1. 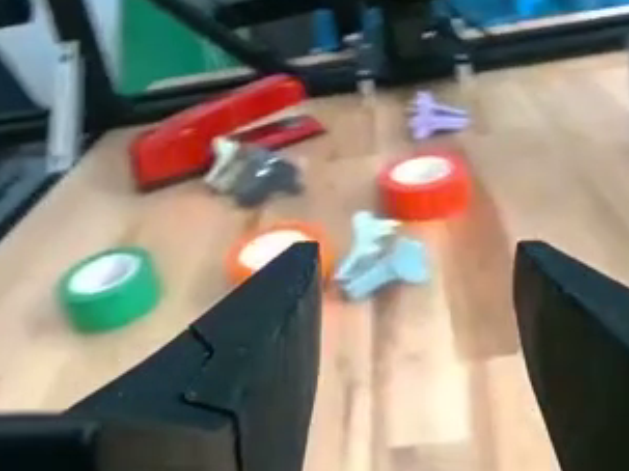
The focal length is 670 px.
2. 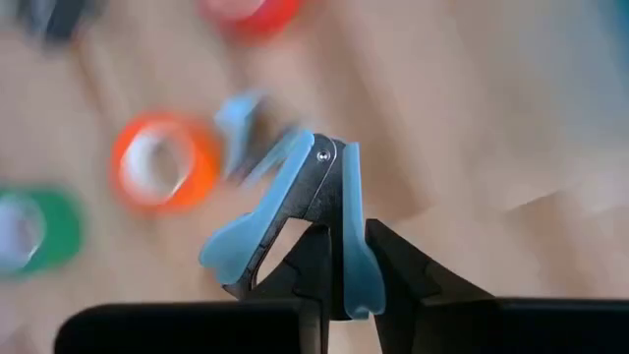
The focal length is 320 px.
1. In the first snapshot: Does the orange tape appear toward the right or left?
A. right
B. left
A
